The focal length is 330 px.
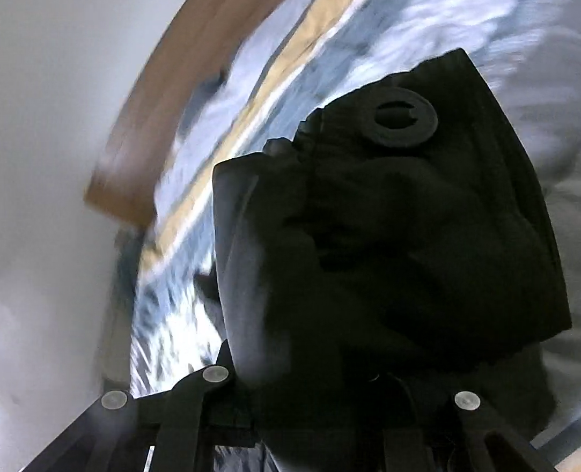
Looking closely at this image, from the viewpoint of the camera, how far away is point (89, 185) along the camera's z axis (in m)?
1.642

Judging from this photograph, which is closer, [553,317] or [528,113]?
[553,317]

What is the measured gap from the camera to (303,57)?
101.1 centimetres

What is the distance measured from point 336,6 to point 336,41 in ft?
0.762

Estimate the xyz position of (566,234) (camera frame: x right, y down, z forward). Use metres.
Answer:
(0.251, 0.001, 0.224)

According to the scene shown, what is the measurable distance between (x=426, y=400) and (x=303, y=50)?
3.883 feet

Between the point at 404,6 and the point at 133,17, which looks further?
the point at 133,17

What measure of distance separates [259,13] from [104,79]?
2.693 ft

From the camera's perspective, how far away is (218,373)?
81 millimetres

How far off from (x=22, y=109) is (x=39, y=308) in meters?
1.116

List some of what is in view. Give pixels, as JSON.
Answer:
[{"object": "round snap", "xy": [401, 117]}]

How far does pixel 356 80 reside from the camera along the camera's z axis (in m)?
0.650

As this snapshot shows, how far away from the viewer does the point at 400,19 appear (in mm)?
600

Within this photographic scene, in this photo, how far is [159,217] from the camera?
1555 millimetres

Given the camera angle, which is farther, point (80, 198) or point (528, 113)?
point (80, 198)

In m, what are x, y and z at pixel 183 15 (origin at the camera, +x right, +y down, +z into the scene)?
(-0.487, -0.991, 1.197)

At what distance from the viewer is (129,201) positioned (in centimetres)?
174.6

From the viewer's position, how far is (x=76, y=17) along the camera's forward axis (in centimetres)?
107.4
